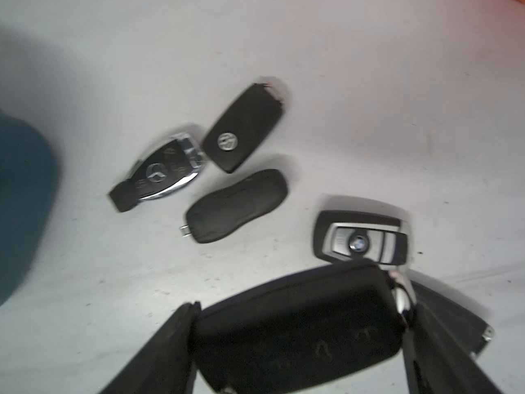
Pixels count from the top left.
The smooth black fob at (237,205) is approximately 28 mm in width.
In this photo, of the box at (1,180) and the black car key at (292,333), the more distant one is the box.
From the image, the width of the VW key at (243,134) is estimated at 35 mm.
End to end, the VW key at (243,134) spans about 64 mm.
